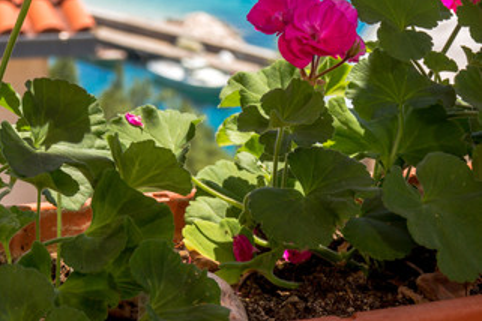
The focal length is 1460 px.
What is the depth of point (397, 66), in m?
1.087
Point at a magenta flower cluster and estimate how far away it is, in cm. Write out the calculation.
Pixel: (308, 24)
Opposite edges: (254, 5), (364, 47)
Size in pixels = sqrt((364 - 254)**2 + (47 - 5)**2) = 118 px
Real size ~ 8.2 cm
Distance from the camera = focal length * real size / size in pixels = 1460 * 8.2 / 118 = 101.5 cm
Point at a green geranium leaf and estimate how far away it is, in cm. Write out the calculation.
Pixel: (311, 198)
Opposite edges: (263, 228), (362, 164)
Size in pixels = sqrt((362 - 263)**2 + (228 - 164)**2) = 118 px
Real size ~ 8.1 cm
Distance from the camera = focal length * real size / size in pixels = 1460 * 8.1 / 118 = 100.2 cm
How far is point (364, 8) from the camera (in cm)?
108.4
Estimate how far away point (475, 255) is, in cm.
99.0
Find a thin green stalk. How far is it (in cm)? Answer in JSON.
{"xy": [9, 51], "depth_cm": 95.5}
